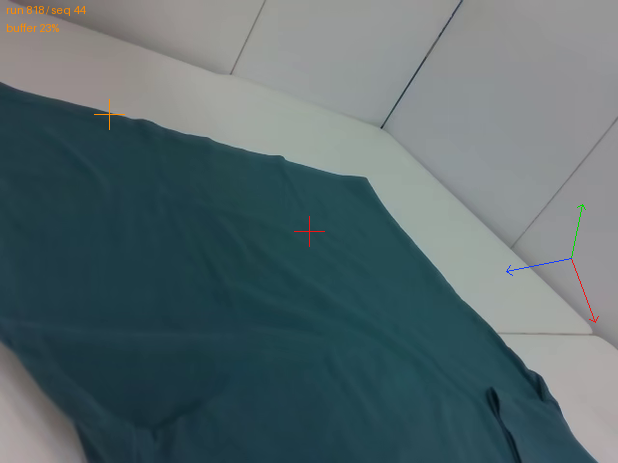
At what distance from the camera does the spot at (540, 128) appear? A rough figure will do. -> 99 cm
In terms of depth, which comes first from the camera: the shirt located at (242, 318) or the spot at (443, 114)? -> the shirt located at (242, 318)
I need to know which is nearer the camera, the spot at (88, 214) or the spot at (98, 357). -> the spot at (98, 357)
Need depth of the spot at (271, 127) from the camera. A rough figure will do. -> 88 cm
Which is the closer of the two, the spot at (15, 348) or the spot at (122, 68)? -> the spot at (15, 348)
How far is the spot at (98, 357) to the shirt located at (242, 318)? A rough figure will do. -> 13 cm
